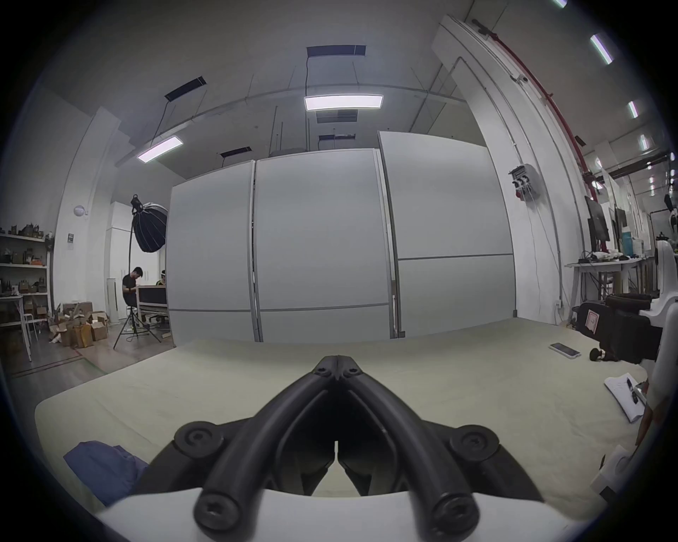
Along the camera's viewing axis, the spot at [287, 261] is 139.9 cm out.
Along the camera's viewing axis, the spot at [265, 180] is 142.5 cm out.
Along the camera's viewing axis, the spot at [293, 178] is 142.2 cm out.
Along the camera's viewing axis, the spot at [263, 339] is 138.1 cm out.
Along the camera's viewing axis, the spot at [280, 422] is 6.4 cm out.
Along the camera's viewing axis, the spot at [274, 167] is 142.8 cm out.
